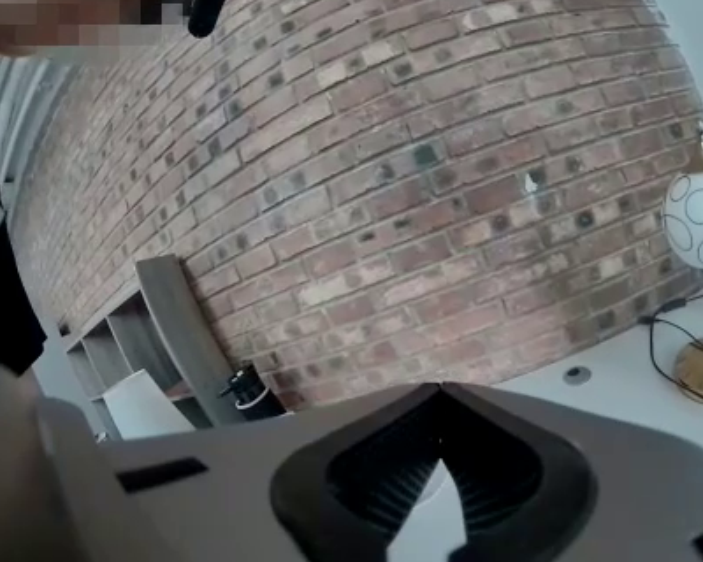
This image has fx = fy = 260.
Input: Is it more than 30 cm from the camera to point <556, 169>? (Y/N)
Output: Y
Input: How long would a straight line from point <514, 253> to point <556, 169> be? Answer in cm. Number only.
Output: 19.0
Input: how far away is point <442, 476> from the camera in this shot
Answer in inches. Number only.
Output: 15.3
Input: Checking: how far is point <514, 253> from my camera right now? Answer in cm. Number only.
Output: 44.7
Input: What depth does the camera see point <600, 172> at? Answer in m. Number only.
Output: 0.342
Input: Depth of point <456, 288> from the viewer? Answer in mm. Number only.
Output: 505
